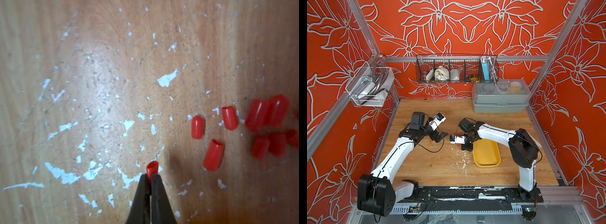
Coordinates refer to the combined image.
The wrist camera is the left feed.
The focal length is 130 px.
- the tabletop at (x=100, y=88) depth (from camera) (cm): 12
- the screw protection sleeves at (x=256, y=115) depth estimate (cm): 11
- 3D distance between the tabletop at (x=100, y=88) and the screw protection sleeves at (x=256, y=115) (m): 0.13
